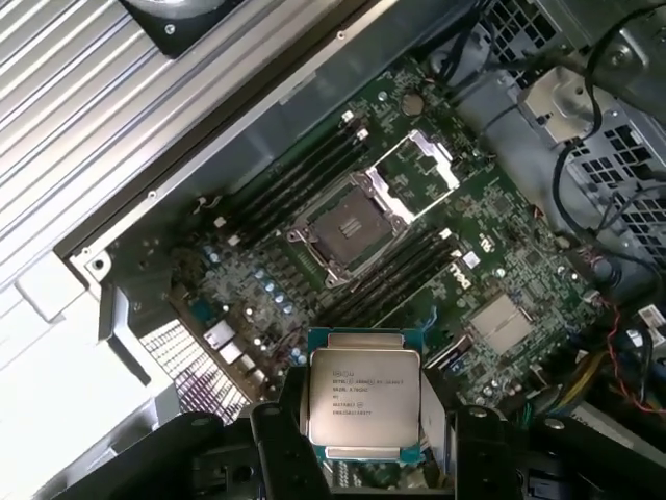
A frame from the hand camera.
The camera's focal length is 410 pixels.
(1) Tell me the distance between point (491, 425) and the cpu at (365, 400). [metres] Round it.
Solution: ~0.06 m
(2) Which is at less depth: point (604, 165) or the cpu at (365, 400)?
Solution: the cpu at (365, 400)
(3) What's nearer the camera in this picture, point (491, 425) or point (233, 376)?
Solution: point (491, 425)
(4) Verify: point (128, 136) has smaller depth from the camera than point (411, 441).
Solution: no
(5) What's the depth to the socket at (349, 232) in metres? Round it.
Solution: ~0.38 m
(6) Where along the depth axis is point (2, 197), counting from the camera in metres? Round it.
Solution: ~0.40 m
